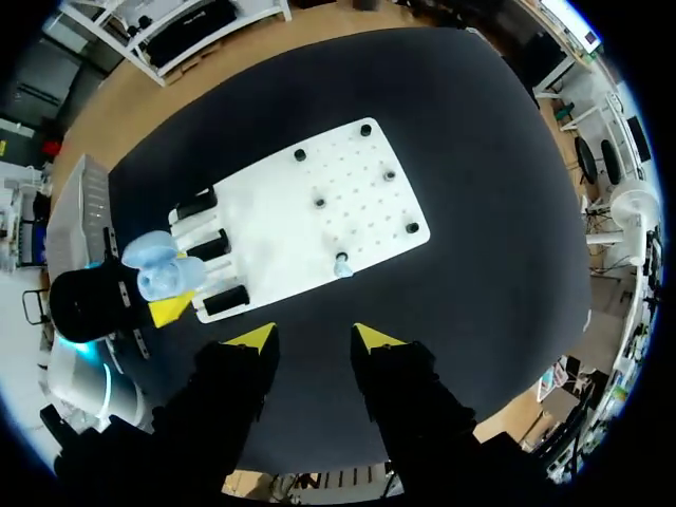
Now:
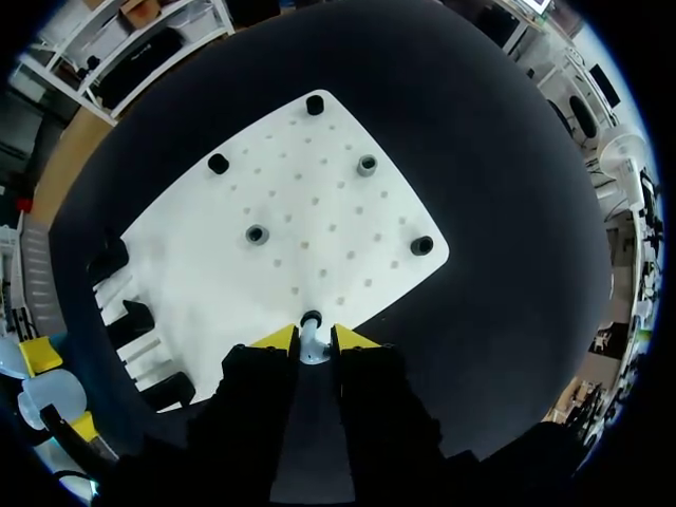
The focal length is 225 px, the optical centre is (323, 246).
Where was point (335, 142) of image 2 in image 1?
[374, 157]
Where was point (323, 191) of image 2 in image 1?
[362, 185]
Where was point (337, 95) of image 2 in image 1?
[381, 124]
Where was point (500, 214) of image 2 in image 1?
[473, 222]
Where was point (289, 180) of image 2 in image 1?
[343, 174]
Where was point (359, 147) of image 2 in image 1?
[387, 163]
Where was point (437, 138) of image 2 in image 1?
[440, 164]
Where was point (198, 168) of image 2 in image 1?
[283, 153]
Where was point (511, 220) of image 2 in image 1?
[482, 228]
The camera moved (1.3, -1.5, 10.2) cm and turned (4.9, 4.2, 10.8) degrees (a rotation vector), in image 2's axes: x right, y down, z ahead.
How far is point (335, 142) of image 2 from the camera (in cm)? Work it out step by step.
Match in image 1: (374, 157)
Lens distortion: too large to triangulate
Depth by eye ~ 14.3 cm
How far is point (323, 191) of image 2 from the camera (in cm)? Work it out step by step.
Match in image 1: (362, 185)
Lens distortion: small
With the camera's turn undone = (362, 185) rotated by (-4.9, -4.2, -10.8) degrees = (335, 201)
Parallax in x = 335 - 323 = 12 px
Pixels from centre = 335 - 323 = 12 px
Depth = (focal length * move right - pixels from centre * move ahead) / parallax = (225 * 1.3 - 12 * 10.2) / 12 = (292.5 - 122.4) / 12 = 170.1 / 12 = 14.2 cm
